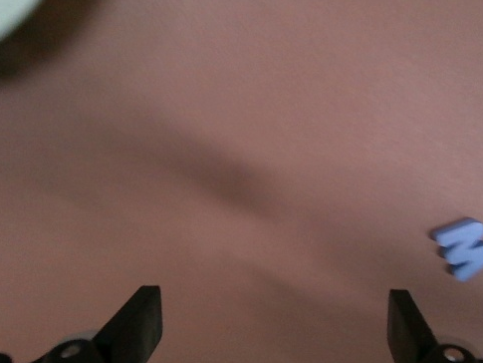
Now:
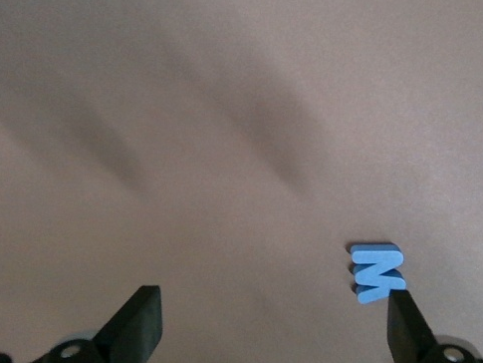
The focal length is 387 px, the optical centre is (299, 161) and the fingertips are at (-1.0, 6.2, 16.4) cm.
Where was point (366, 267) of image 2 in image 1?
[454, 247]
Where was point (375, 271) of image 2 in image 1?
[463, 248]
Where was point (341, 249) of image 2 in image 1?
[424, 238]
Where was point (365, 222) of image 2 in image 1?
[438, 207]
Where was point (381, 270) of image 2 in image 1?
[469, 245]
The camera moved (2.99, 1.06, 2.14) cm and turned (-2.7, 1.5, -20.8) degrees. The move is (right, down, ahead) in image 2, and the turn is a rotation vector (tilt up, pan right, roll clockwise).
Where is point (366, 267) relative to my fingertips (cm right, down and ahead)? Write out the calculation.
In image 1: (454, 247)
Lens distortion: small
Corrected for the turn = (454, 247) rotated by (2.7, -1.5, 20.8) degrees = (404, 274)
Shift in x = 404 - 366 = 38 px
Pixels from centre = 404 - 299 = 105 px
Depth = (focal length * move right - pixels from centre * move ahead) / shift = (387 * 2.99 - 105 * 2.14) / 38 = (1157.13 - 224.7) / 38 = 932.43 / 38 = 24.5 cm
Right of the camera = (x - centre x) * depth / focal length = (366 - 299) * 24.5 / 387 = 4.2 cm
Down from the camera = (y - centre y) * depth / focal length = (267 - 161) * 24.5 / 387 = 6.7 cm
From the fingertips = (right, down, depth) - fingertips = (4.2, 6.7, 24.5) - (-1.0, 6.2, 16.4) = (5.2, 0.5, 8.1) cm
Between the fingers? no
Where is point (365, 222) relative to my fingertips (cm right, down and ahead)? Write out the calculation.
In image 1: (438, 207)
Lens distortion: small
Corrected for the turn = (438, 207) rotated by (2.7, -1.5, 20.8) degrees = (404, 232)
Shift in x = 404 - 365 = 39 px
Pixels from centre = 404 - 299 = 105 px
Depth = (focal length * move right - pixels from centre * move ahead) / shift = (387 * 2.99 - 105 * 2.14) / 39 = (1157.13 - 224.7) / 39 = 932.43 / 39 = 23.9 cm
Right of the camera = (x - centre x) * depth / focal length = (365 - 299) * 23.9 / 387 = 4.1 cm
Down from the camera = (y - centre y) * depth / focal length = (222 - 161) * 23.9 / 387 = 3.8 cm
From the fingertips = (right, down, depth) - fingertips = (4.1, 3.8, 23.9) - (-1.0, 6.2, 16.4) = (5.1, -2.4, 7.5) cm
Between the fingers? no
